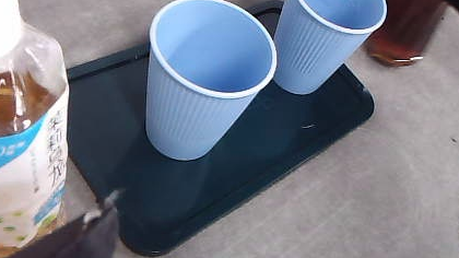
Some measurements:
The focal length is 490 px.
1. Locate the bottle at (0, 85) first; is the tray at (169, 198) on its left or right side in the image?
1: left 2: right
2
2. For moving the bottle at (0, 85) to the tray at (169, 198), state the direction in the image: up or down.
1: up 2: down
2
3. From the camera's viewpoint, does the bottle at (0, 85) sit closer or farther than the tray at (169, 198)?
1: closer 2: farther
1
